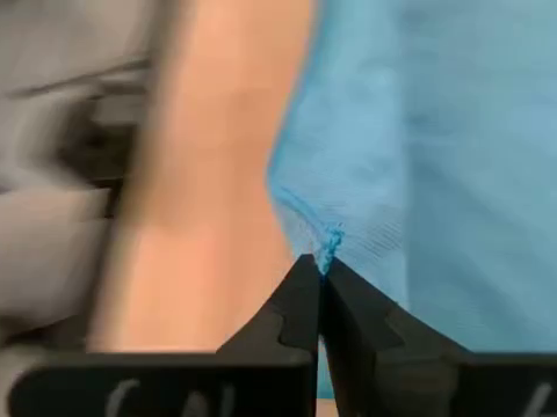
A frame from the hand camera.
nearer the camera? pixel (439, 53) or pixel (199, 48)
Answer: pixel (439, 53)
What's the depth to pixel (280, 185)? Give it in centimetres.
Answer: 23.3
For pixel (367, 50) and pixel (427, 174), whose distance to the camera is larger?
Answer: pixel (367, 50)
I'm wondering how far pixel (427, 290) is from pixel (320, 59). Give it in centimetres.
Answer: 18.0
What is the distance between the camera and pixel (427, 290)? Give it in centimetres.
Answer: 17.6
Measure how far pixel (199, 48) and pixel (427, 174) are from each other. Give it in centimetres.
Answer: 23.7
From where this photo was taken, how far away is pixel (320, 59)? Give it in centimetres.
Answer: 27.2
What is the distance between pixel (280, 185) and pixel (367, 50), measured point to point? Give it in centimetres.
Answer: 11.9
